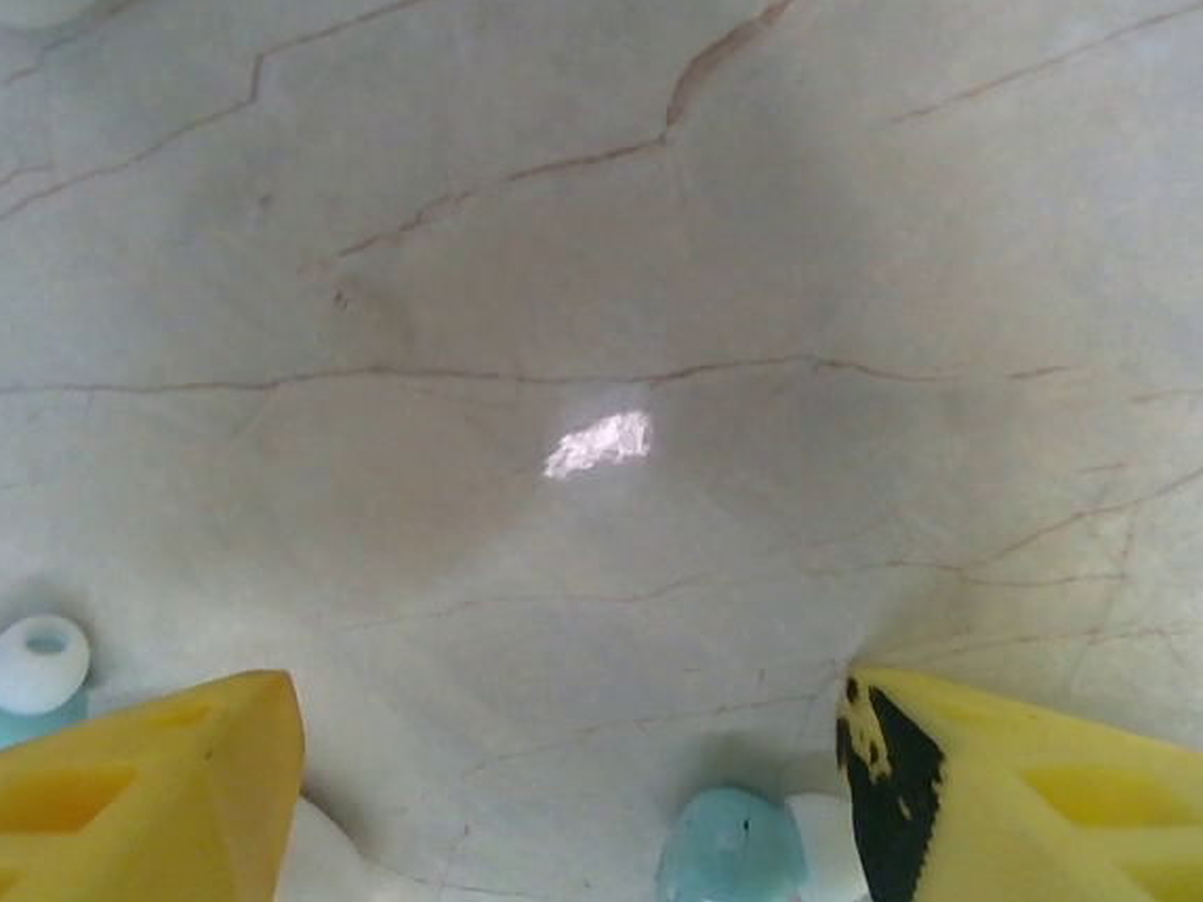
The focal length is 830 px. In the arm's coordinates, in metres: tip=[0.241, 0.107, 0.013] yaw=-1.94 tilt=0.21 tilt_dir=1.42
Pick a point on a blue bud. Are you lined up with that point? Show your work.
Blue bud: pixel (732, 852)
Going straight down, the gripper lands at: (578, 675)
Gap right in the picture ≈ 0.019 m
Gap up in the picture ≈ -0.017 m
Picture right, in the arm's axes = (cos(yaw), sin(yaw)) = (cos(-1.94), sin(-1.94)) = (-0.361, -0.933)
Picture up, in the arm's axes = (-sin(yaw), cos(yaw)) = (0.933, -0.361)
Move = gap right * picture right + gap up * picture up = 0.019 * (-0.361, -0.933) + (-0.017) * (0.933, -0.361) = (-0.023, -0.012) m
Goal = tip + move = (0.241, 0.107) + (-0.023, -0.012) = (0.218, 0.095) m
Distance to move = sqrt((-0.023)^2 + (-0.012)^2) = 0.026 m
Lined up (within 0.02 m)? 0.026 >= 0.02, so no
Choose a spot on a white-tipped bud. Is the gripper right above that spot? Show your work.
White-tipped bud: pixel (9, 684)
Going straight down, the gripper lands at: (578, 675)
Gap right in the picture ≈ -0.072 m
Gap up in the picture ≈ -0.006 m
Picture right, in the arm's axes = (cos(yaw), sin(yaw)) = (cos(-1.94), sin(-1.94)) = (-0.361, -0.933)
Picture up, in the arm's axes = (-sin(yaw), cos(yaw)) = (0.933, -0.361)
Move = gap right * picture right + gap up * picture up = -0.072 * (-0.361, -0.933) + (-0.006) * (0.933, -0.361) = (0.020, 0.069) m
Goal = tip + move = (0.241, 0.107) + (0.020, 0.069) = (0.261, 0.176) m
Distance to move = sqrt(0.020^2 + 0.069^2) = 0.072 m
Lined up (within 0.02 m)? 0.072 >= 0.02, so no
